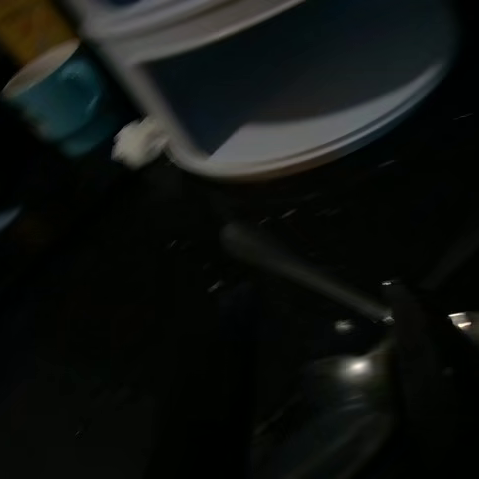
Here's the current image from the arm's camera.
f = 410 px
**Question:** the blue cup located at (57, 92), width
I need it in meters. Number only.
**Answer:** 0.075

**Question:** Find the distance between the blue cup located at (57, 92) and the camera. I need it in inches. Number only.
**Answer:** 13.3

